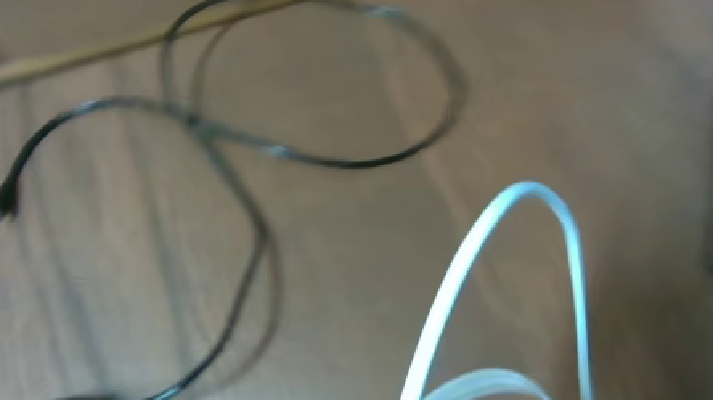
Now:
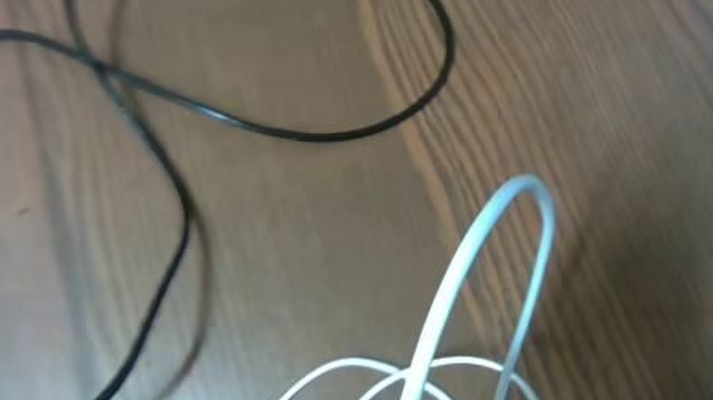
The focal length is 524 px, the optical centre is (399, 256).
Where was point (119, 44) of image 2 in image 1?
[200, 102]
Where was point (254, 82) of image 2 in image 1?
[306, 126]
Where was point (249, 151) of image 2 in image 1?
[305, 179]
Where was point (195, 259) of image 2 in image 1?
[267, 263]
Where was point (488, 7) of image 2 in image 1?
[489, 57]
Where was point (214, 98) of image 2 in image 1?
[274, 139]
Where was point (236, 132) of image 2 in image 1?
[293, 165]
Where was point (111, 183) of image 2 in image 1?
[199, 209]
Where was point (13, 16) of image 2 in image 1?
[120, 87]
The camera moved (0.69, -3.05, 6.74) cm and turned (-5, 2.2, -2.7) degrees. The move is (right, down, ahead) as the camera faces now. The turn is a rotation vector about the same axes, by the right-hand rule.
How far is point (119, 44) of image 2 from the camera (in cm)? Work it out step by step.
Same point in image 1: (200, 102)
Lens distortion: small
With the camera's turn undone = (200, 102) rotated by (5, -2.2, 2.7) degrees = (179, 38)
Disparity in x = 179 − 119 = 60 px
Pixels from centre = 179 − 399 = -220 px
Depth = (focal length × move right − pixels from centre × move ahead) ÷ disparity = (524 × 0.69 − (-220) × 6.74) ÷ 60 = (361.56 − (-1482.8)) ÷ 60 = 1844.36 ÷ 60 = 30.7 cm
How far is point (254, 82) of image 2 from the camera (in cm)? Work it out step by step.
Same point in image 1: (306, 126)
Lens distortion: small
With the camera's turn undone = (306, 126) rotated by (5, -2.2, 2.7) degrees = (290, 70)
Disparity in x = 290 − 254 = 36 px
Pixels from centre = 290 − 399 = -109 px
Depth = (focal length × move right − pixels from centre × move ahead) ÷ disparity = (524 × 0.69 − (-109) × 6.74) ÷ 36 = (361.56 − (-734.66)) ÷ 36 = 1096.22 ÷ 36 = 30.5 cm
